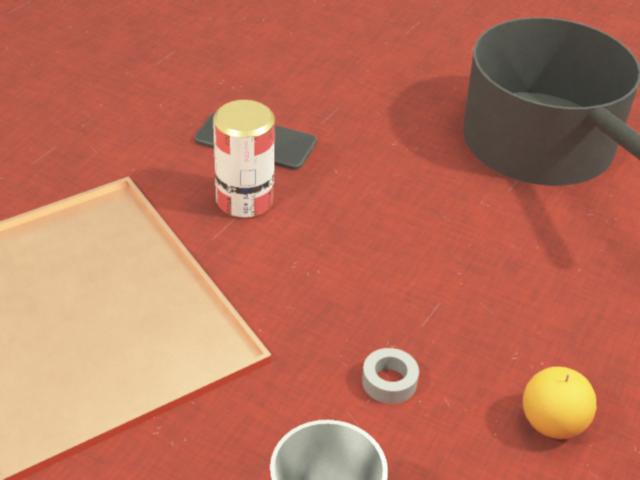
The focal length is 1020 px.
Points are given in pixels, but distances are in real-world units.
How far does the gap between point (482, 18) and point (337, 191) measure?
0.467 m

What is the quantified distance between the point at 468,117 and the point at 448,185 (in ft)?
0.329

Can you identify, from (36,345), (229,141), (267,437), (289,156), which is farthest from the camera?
(289,156)

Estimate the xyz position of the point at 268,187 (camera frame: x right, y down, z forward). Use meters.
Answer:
(-0.058, -0.059, 1.143)

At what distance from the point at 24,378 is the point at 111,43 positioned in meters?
0.602

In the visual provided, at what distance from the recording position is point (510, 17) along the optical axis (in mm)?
1514

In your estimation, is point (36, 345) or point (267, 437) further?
point (36, 345)

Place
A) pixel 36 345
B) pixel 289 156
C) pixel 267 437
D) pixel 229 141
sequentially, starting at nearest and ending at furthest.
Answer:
pixel 267 437
pixel 36 345
pixel 229 141
pixel 289 156

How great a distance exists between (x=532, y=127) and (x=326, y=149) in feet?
0.830

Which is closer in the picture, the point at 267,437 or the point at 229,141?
the point at 267,437

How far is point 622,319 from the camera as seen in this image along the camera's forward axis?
1.067 m

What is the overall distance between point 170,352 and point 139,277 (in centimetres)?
11.2

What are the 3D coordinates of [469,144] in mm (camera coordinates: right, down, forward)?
(187, -119, 1269)

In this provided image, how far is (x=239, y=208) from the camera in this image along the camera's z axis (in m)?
1.144

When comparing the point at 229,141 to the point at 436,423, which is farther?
the point at 229,141

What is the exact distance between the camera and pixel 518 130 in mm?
1184

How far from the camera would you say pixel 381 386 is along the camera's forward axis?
96.2 centimetres

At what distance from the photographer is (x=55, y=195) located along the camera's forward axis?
3.849ft

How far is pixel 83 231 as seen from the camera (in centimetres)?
112.6

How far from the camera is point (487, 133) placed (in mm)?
1222

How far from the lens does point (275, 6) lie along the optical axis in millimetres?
1508

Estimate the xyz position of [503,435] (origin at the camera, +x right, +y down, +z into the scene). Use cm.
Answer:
(17.2, 18.3, 95.0)

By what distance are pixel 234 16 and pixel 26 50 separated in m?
0.299
